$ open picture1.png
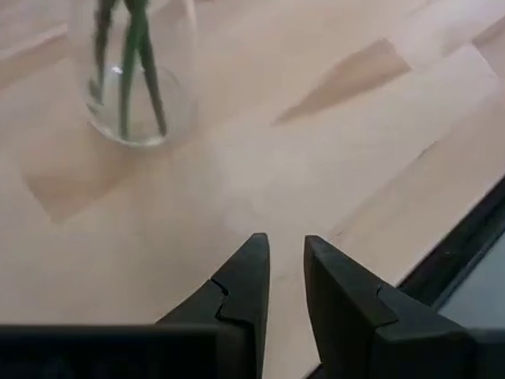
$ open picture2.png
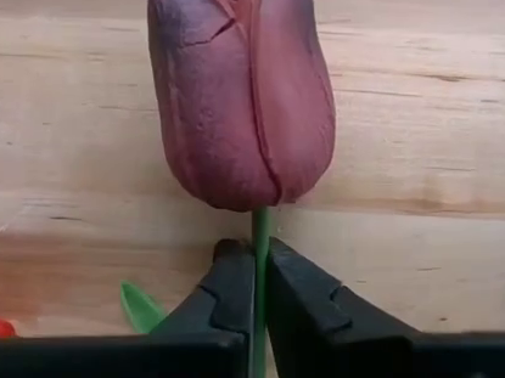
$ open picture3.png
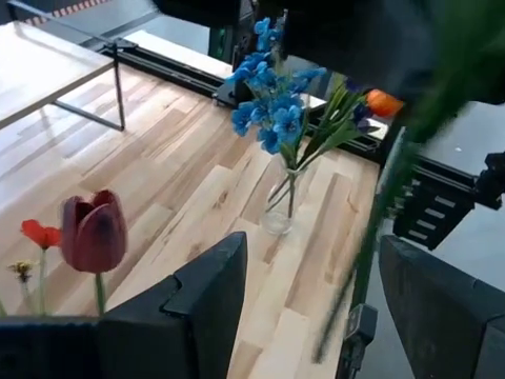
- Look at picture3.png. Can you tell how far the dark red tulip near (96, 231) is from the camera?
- Maybe 192 mm.
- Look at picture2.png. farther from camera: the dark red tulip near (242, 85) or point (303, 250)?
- Point (303, 250) is further.
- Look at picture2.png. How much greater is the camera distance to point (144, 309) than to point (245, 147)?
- Point (144, 309) sits 34 mm further back.
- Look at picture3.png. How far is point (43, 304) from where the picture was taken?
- 450 mm or so.
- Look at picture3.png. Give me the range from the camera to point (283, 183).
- About 535 mm from the camera.
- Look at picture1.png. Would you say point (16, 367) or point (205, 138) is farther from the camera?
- Farther: point (205, 138)
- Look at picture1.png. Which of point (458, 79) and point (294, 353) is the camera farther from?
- That would be point (458, 79).
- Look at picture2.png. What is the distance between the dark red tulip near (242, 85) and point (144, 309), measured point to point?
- Looks like 68 mm.
